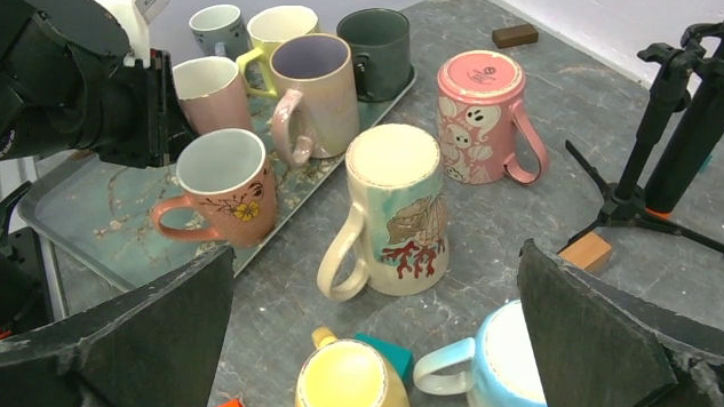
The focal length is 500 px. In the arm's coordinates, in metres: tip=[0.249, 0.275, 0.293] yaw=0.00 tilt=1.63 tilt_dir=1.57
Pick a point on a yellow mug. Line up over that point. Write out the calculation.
Yellow mug: pixel (356, 404)
Spot straight below the gripper: below the image
Gap right in the image ≈ -0.026 m
Gap up in the image ≈ 0.022 m
Image right, in the arm's axes = (cos(yaw), sin(yaw)) = (cos(0.00), sin(0.00)) = (1.000, 0.000)
Image up, in the arm's axes = (-sin(yaw), cos(yaw)) = (0.000, 1.000)
Move = gap right × image right + gap up × image up = -0.026 × (1.000, 0.000) + 0.022 × (0.000, 1.000) = (-0.026, 0.022) m
Goal = tip + move = (0.249, 0.275) + (-0.026, 0.022) = (0.223, 0.297) m
Length of the move = √((-0.026)² + 0.022²) = 0.034 m
Lined up to begin with (within 0.02 m)? 0.034 ≥ 0.02, so no
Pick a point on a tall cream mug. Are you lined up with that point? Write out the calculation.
Tall cream mug: pixel (396, 209)
Spot straight below the gripper: below the image
Gap right in the image ≈ 0.002 m
Gap up in the image ≈ 0.162 m
Image right, in the arm's axes = (cos(yaw), sin(yaw)) = (cos(0.00), sin(0.00)) = (1.000, 0.000)
Image up, in the arm's axes = (-sin(yaw), cos(yaw)) = (0.000, 1.000)
Move = gap right × image right + gap up × image up = 0.002 × (1.000, 0.000) + 0.162 × (0.000, 1.000) = (0.002, 0.162) m
Goal = tip + move = (0.249, 0.275) + (0.002, 0.162) = (0.251, 0.437) m
Length of the move = √(0.002² + 0.162²) = 0.162 m
Lined up (within 0.02 m)? 0.162 ≥ 0.02, so no
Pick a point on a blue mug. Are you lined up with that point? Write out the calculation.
Blue mug: pixel (499, 386)
Spot straight below the gripper: below the image
Gap right in the image ≈ 0.063 m
Gap up in the image ≈ 0.037 m
Image right, in the arm's axes = (cos(yaw), sin(yaw)) = (cos(0.00), sin(0.00)) = (1.000, 0.000)
Image up, in the arm's axes = (-sin(yaw), cos(yaw)) = (0.000, 1.000)
Move = gap right × image right + gap up × image up = 0.063 × (1.000, 0.000) + 0.037 × (0.000, 1.000) = (0.063, 0.037) m
Goal = tip + move = (0.249, 0.275) + (0.063, 0.037) = (0.312, 0.312) m
Length of the move = √(0.063² + 0.037²) = 0.073 m
Lined up (within 0.02 m)? 0.073 ≥ 0.02, so no
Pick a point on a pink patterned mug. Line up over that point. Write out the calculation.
Pink patterned mug: pixel (482, 101)
Spot straight below the gripper: below the image
Gap right in the image ≈ 0.085 m
Gap up in the image ≈ 0.291 m
Image right, in the arm's axes = (cos(yaw), sin(yaw)) = (cos(0.00), sin(0.00)) = (1.000, 0.000)
Image up, in the arm's axes = (-sin(yaw), cos(yaw)) = (0.000, 1.000)
Move = gap right × image right + gap up × image up = 0.085 × (1.000, 0.000) + 0.291 × (0.000, 1.000) = (0.085, 0.291) m
Goal = tip + move = (0.249, 0.275) + (0.085, 0.291) = (0.334, 0.566) m
Length of the move = √(0.085² + 0.291²) = 0.303 m
Lined up to begin with (within 0.02 m)? 0.303 ≥ 0.02, so no
